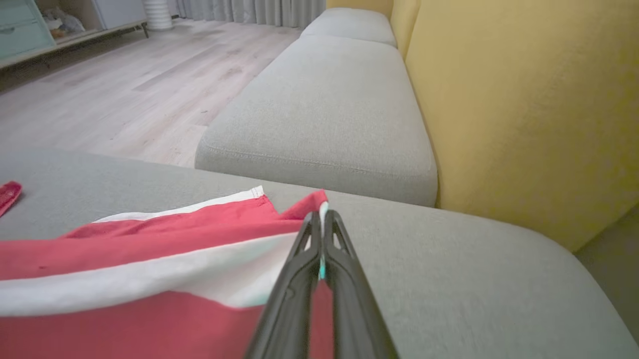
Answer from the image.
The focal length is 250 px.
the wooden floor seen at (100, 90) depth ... 147.6 centimeters
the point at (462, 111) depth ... 51.9 centimeters
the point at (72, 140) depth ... 110.2 centimeters
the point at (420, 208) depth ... 40.1 centimeters
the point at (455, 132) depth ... 52.8 centimeters
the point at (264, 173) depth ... 53.2 centimeters
